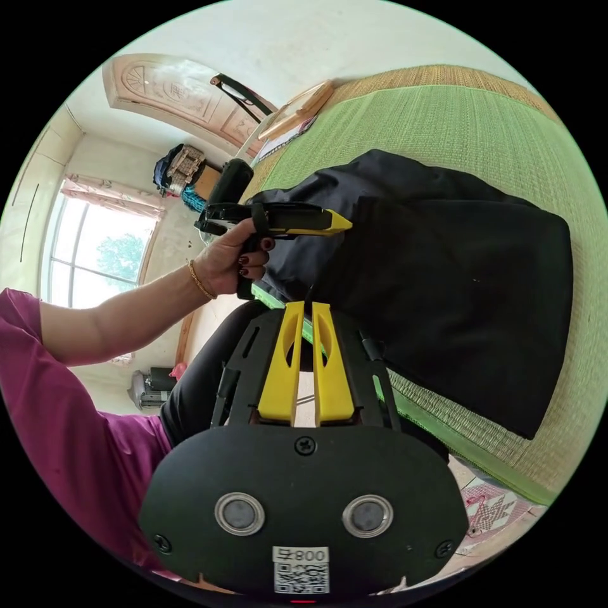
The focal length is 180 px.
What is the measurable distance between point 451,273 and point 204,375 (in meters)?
0.469

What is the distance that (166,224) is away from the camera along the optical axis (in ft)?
7.877

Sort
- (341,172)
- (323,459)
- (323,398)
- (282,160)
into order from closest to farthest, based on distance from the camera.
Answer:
(323,459) → (323,398) → (341,172) → (282,160)

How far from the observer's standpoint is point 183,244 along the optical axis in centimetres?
279.1

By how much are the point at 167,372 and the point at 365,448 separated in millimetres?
4851

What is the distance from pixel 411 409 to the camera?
0.180m

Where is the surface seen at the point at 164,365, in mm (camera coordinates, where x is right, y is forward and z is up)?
(-3497, 3357, -1370)

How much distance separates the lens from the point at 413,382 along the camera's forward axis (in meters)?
0.187

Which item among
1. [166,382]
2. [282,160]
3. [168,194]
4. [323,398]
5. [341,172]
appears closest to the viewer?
[323,398]

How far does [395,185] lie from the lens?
226mm

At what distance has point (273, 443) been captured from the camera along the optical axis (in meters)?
0.044

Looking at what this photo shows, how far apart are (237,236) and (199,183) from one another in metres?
2.843

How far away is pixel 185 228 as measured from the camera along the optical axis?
2.673m

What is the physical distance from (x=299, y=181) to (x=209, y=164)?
2.765 meters

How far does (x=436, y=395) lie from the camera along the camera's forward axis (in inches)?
6.52

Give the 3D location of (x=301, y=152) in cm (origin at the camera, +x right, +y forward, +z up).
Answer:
(-2.7, 52.1, 59.1)

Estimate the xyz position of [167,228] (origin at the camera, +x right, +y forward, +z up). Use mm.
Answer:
(-2567, 2448, 1447)

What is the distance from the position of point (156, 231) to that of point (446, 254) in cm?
384.7

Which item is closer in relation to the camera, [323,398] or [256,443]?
[256,443]

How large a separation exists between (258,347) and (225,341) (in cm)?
33.6

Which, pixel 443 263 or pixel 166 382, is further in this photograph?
pixel 166 382

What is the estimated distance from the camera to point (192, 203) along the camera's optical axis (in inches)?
88.03

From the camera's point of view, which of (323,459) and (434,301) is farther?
(434,301)
